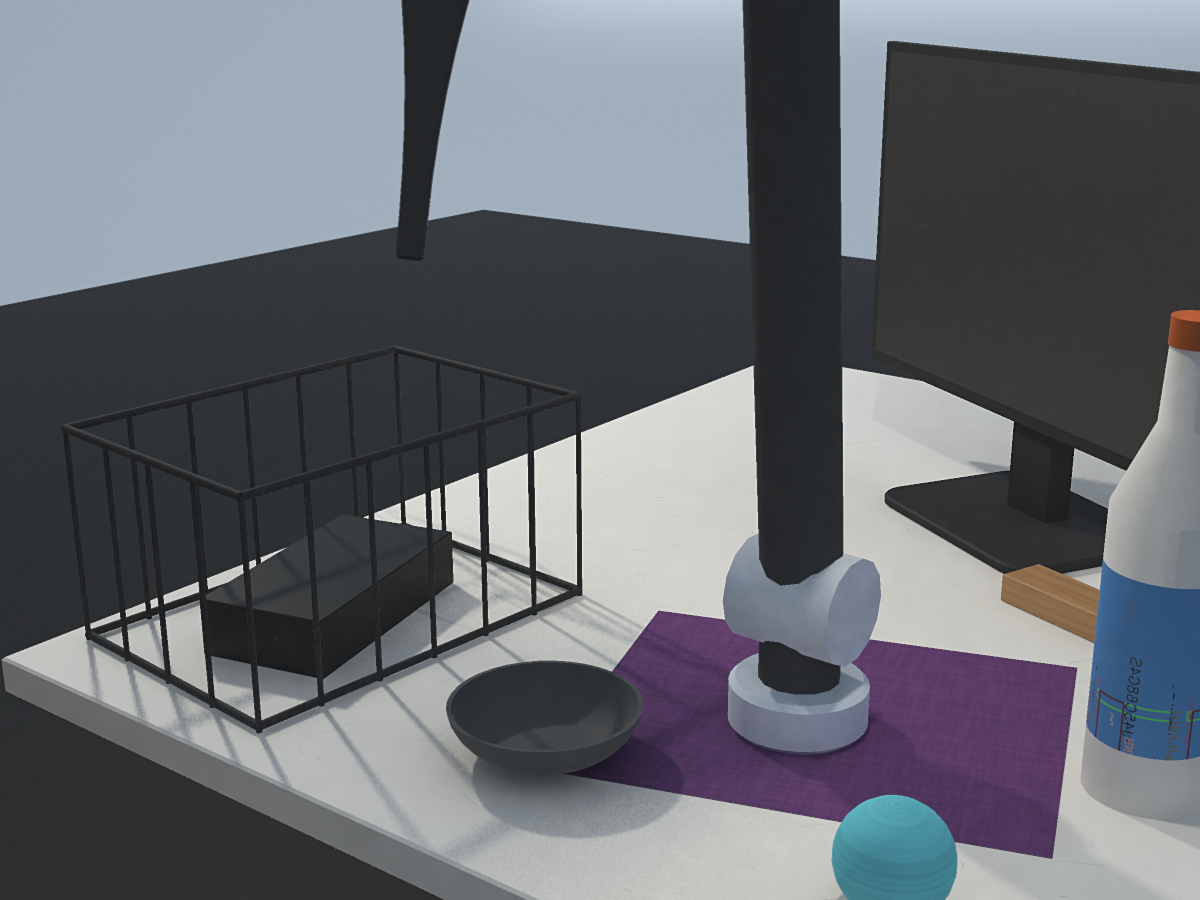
Input: Guess how far the box at (336, 595) is from the lens. Measure in m. Roughly is fine. Tell me briefly.
Output: Roughly 1.15 m from the viewpoint.
Input: Please estimate how far the surface at (1169, 655) lies from the box at (336, 595). Measure in m. Roughly is fine. Tell me briefly.
Output: 0.58 m or so.
Input: Is the bowl at (544, 715) nearer the camera than the monitor at (1034, 274) is? Write 1 for yes and 0 for no.
Output: 1
Input: The ball at (894, 852) — depth? Measure in m. Roughly is fine. Tell me briefly.
Output: Close to 0.81 m.
Input: Out of the surface at (1169, 655) and the surface at (1048, 345), which one is the farther away? Answer in a sentence.
Output: It would be the surface at (1048, 345).
Input: Using depth, how far is the surface at (1080, 679) from the bowl at (544, 715)? Measure in m. Roughly is fine. Tell me briefly.
Output: Around 0.39 m, point to point.
